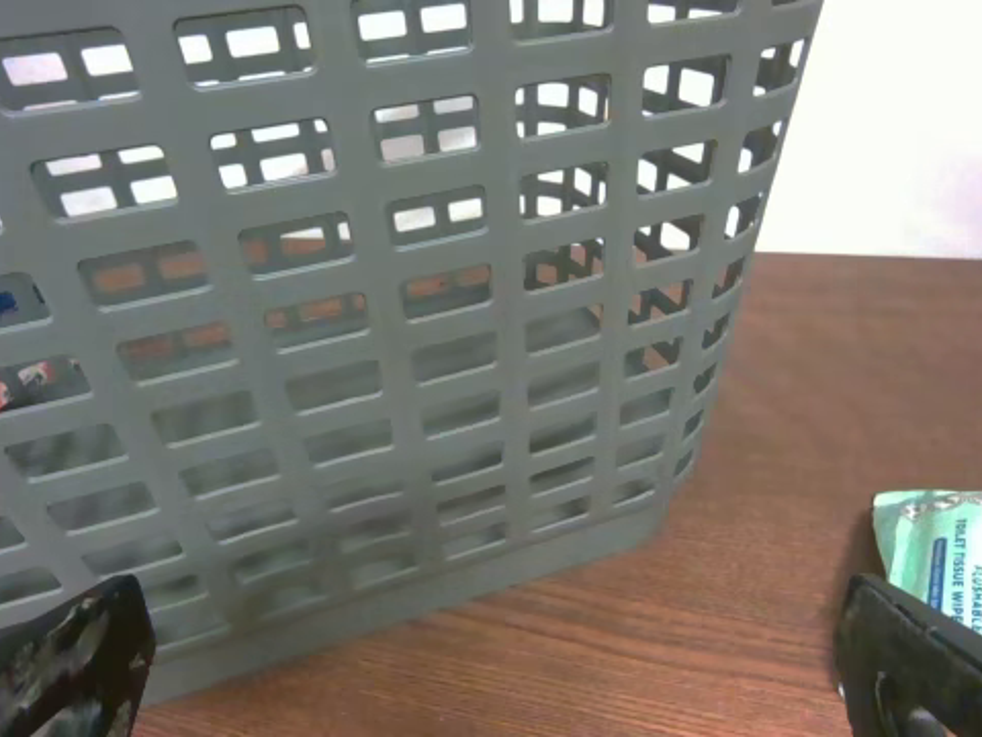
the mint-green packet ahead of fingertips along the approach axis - 13.3 cm.
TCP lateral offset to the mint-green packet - 18.5 cm to the right.
